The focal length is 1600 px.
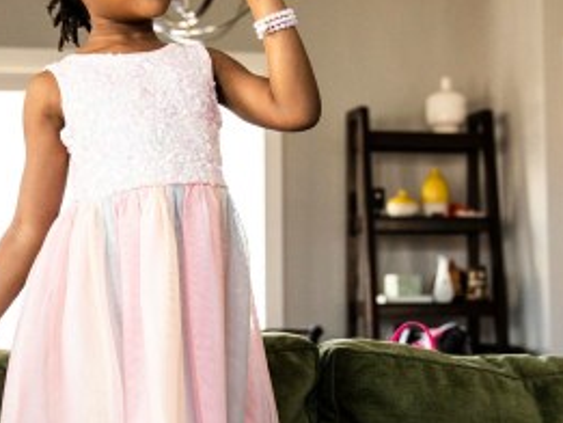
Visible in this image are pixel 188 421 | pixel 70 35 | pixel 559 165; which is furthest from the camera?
pixel 559 165

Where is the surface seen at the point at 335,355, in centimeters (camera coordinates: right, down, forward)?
(8, 20, 230)

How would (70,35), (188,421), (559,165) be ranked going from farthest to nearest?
(559,165) > (70,35) > (188,421)

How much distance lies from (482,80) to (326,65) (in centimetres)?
60

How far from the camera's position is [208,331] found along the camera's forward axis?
6.24ft

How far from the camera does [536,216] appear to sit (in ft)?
18.8

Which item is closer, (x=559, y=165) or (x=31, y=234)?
(x=31, y=234)

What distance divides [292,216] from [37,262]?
403 cm

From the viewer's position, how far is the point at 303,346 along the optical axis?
7.42 feet

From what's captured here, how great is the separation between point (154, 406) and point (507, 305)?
4182mm

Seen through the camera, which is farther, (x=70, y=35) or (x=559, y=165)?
(x=559, y=165)

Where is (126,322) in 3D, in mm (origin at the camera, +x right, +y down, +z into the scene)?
(-185, 132, 1901)

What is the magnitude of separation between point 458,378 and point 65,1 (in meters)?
0.78

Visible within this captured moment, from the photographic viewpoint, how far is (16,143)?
5871 millimetres

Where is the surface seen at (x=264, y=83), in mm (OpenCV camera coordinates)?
(-22, -163, 2038)

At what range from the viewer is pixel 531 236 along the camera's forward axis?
5776mm

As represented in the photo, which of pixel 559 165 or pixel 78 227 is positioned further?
pixel 559 165

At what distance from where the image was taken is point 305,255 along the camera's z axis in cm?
600

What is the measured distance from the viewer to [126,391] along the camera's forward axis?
1.88m

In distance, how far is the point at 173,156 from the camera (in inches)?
77.2

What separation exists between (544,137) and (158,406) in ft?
13.1

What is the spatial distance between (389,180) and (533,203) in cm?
58

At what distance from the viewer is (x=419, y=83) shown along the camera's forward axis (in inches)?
242
